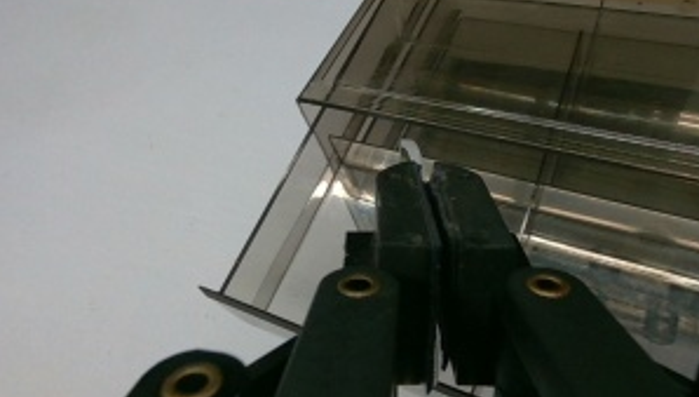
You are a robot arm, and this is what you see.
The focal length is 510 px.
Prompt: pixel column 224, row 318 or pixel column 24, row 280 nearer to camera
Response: pixel column 224, row 318

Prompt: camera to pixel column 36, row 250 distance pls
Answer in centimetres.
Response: about 30.5 cm

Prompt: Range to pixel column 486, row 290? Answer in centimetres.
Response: about 7.7 cm

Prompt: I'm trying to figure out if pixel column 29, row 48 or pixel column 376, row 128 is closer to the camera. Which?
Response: pixel column 376, row 128

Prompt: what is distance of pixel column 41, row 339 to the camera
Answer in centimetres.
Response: about 27.1 cm

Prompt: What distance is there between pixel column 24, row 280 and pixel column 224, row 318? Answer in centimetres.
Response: about 12.8 cm

